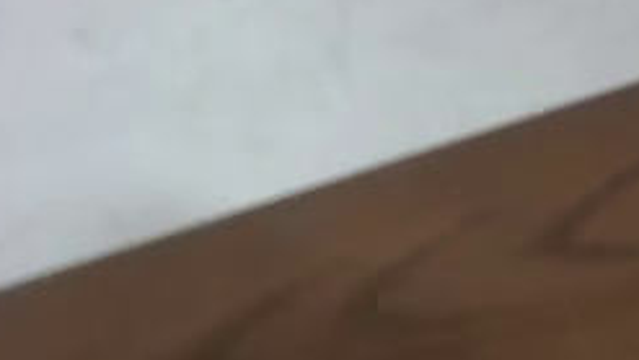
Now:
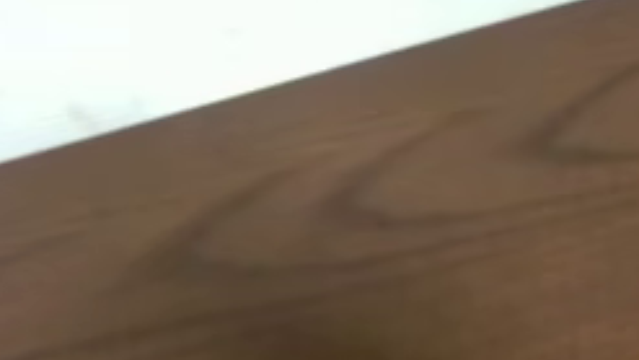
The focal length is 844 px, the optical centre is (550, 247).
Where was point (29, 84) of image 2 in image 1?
[68, 200]
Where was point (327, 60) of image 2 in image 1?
[348, 164]
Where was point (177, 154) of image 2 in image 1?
[207, 260]
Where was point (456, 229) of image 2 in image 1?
[476, 327]
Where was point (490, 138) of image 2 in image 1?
[506, 236]
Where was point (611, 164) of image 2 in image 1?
[625, 258]
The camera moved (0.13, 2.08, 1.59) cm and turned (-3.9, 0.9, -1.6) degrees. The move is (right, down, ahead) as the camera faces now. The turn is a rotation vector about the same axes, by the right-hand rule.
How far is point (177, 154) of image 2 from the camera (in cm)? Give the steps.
In image 1: (207, 260)
Lens distortion: small
Without the rotation = (207, 260) rotated by (3.9, -0.9, 1.6) degrees = (191, 193)
Disparity in y = 193 - 154 = 39 px
Pixels from centre = 193 - 247 = -54 px
Depth = (focal length × move down - pixels from centre × move ahead) / disparity = (844 × 2.08 - (-54) × 1.59) / 39 = (1755.52 - (-85.86)) / 39 = 1841.38 / 39 = 47.2 cm
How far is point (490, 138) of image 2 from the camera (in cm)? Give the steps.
In image 1: (506, 236)
Lens distortion: small
Without the rotation = (506, 236) rotated by (3.9, -0.9, 1.6) degrees = (494, 177)
Disparity in y = 177 - 138 = 39 px
Pixels from centre = 177 - 247 = -70 px
Depth = (focal length × move down - pixels from centre × move ahead) / disparity = (844 × 2.08 - (-70) × 1.59) / 39 = (1755.52 - (-111.3)) / 39 = 1866.82 / 39 = 47.9 cm
